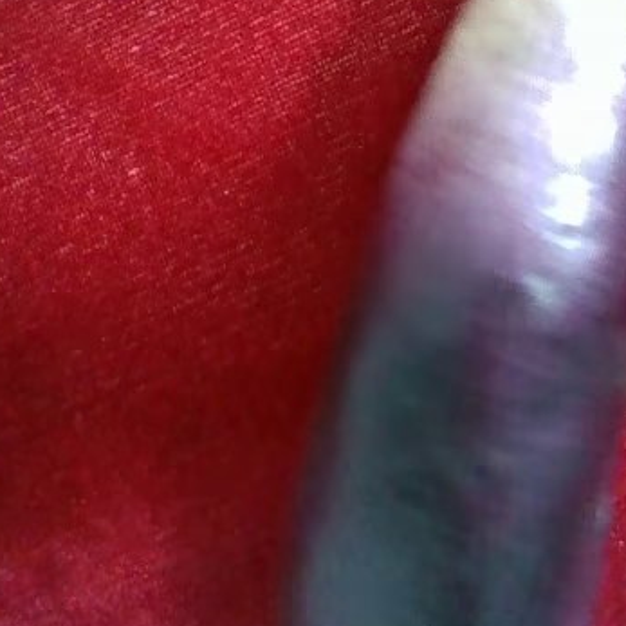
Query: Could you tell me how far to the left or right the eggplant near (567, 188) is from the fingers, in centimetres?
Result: 2.7 centimeters to the right, roughly.
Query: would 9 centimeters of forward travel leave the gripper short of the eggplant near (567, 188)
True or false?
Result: False.
